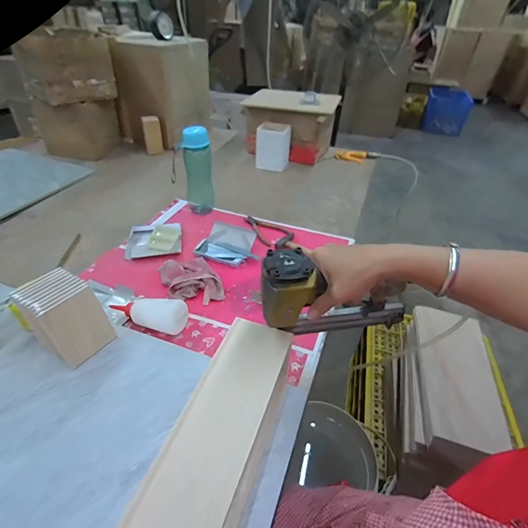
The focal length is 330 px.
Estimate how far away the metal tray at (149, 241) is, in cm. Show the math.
Endpoints: (126, 243), (181, 236)
True size: about 14.6 cm
Size in pixels = sqrt((181 - 126)^2 + (243 - 236)^2) = 55 px
Distance = focal length * true size / size in pixels = 330 * 14.6 / 55 = 87.6 cm
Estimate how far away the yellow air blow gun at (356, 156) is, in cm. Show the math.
Endpoints: (334, 155), (379, 157)
True size: about 19.2 cm
Size in pixels = sqrt((379 - 334)^2 + (157 - 155)^2) = 45 px
Distance = focal length * true size / size in pixels = 330 * 19.2 / 45 = 140.8 cm
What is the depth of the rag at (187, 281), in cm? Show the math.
Endpoints: (161, 281), (222, 281)
True size: about 13.8 cm
Size in pixels = 222 - 161 = 61 px
Distance = focal length * true size / size in pixels = 330 * 13.8 / 61 = 74.7 cm
